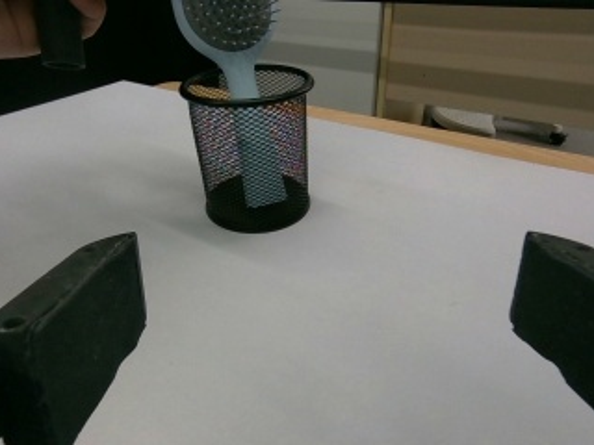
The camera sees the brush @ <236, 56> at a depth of twenty-eight centimetres.
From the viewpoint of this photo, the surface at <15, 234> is thirty centimetres away.
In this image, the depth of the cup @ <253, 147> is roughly twenty-six centimetres.
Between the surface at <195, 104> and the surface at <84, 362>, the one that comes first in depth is the surface at <84, 362>.
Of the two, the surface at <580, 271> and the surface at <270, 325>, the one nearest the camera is the surface at <580, 271>.
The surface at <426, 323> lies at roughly twenty-two centimetres from the camera.
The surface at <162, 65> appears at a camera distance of one hundred thirty-seven centimetres.
